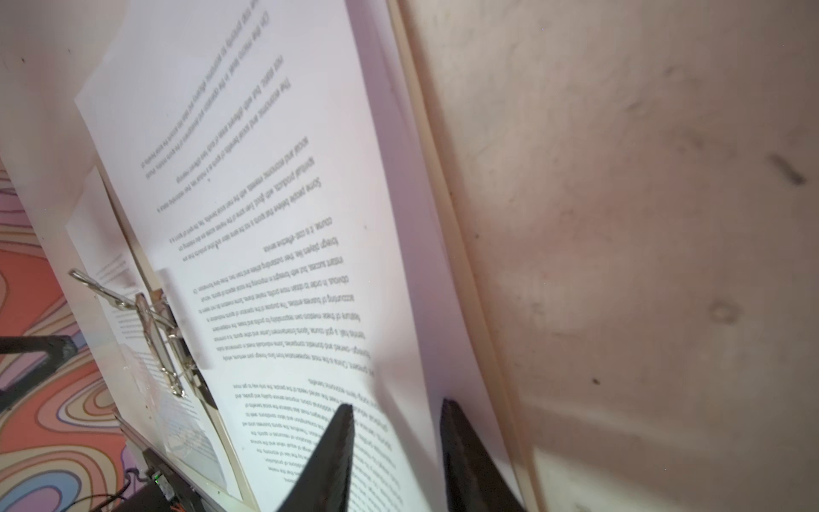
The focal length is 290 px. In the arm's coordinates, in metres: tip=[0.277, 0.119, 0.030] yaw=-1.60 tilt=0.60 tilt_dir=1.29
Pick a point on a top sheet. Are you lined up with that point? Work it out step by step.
Top sheet: pixel (274, 222)
Going straight down, the gripper lands at: (418, 384)
Offset right in the image ~ -0.066 m
Offset up in the image ~ 0.052 m
Image right, in the arm's axes = (cos(yaw), sin(yaw)) = (cos(-1.60), sin(-1.60)) = (-0.029, -1.000)
Image up, in the arm's axes = (-sin(yaw), cos(yaw)) = (1.000, -0.029)
Move = offset right * image right + offset up * image up = -0.066 * (-0.029, -1.000) + 0.052 * (1.000, -0.029) = (0.054, 0.064) m
Target = tip + move = (0.277, 0.119) + (0.054, 0.064) = (0.331, 0.183) m
Distance to move = sqrt(0.054**2 + 0.064**2) = 0.084 m
Lined up (within 0.02 m)? 0.084 >= 0.02, so no
